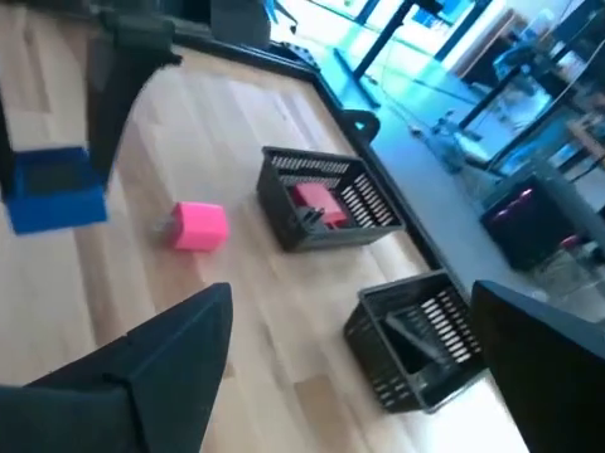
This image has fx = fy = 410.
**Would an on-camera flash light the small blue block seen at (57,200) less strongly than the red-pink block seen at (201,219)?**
No

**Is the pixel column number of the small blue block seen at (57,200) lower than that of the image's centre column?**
Yes

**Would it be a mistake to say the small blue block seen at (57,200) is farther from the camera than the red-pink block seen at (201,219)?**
Yes

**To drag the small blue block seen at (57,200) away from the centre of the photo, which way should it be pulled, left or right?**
Left

